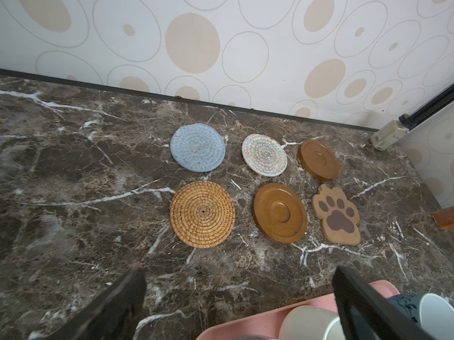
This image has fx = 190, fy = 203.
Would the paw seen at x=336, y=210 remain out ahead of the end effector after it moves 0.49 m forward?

No.

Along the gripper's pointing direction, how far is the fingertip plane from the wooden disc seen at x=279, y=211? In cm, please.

About 22.6 cm.

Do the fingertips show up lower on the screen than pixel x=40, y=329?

No.

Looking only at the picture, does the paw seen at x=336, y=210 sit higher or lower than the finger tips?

Higher.

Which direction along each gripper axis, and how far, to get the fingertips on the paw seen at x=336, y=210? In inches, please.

Right 8.2 in, down 6.6 in, forward 10.4 in.

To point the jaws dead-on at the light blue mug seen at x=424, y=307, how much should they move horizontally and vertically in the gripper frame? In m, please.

Right 0.247 m, down 0.178 m.

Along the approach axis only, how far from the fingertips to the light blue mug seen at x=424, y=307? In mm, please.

About 85 mm.

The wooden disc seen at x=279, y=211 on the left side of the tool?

No.

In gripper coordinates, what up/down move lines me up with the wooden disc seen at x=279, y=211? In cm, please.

Down 13.9 cm.

